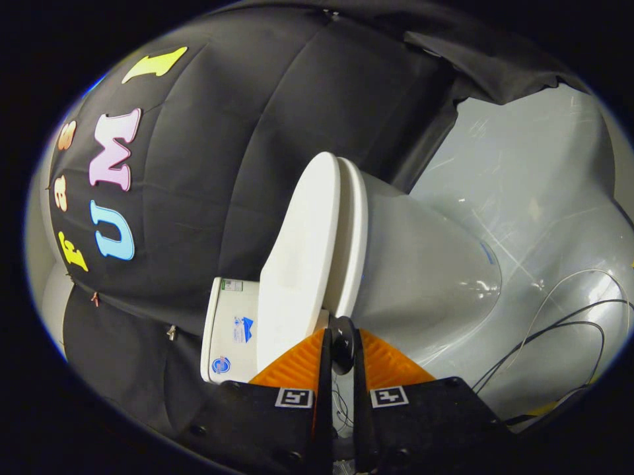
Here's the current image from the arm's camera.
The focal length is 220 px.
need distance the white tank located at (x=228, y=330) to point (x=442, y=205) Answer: 723 mm
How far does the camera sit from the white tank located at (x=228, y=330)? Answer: 460 mm
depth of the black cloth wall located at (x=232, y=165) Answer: 626 mm
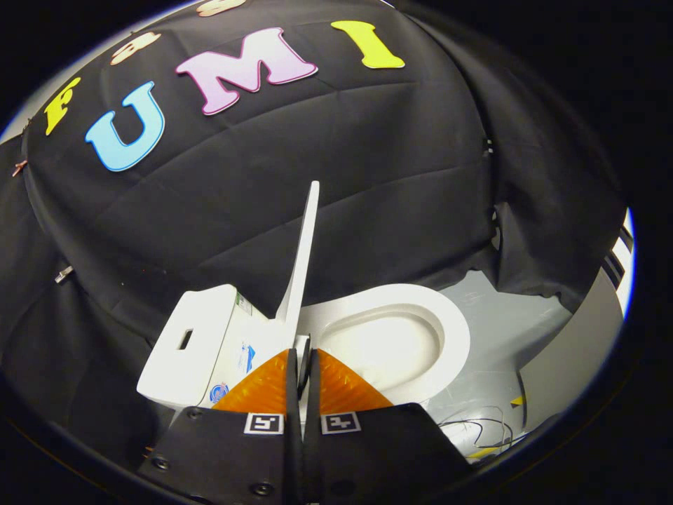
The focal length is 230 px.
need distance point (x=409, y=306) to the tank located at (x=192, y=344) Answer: 518 mm
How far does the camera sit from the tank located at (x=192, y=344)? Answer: 367 mm
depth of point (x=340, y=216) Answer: 737 mm
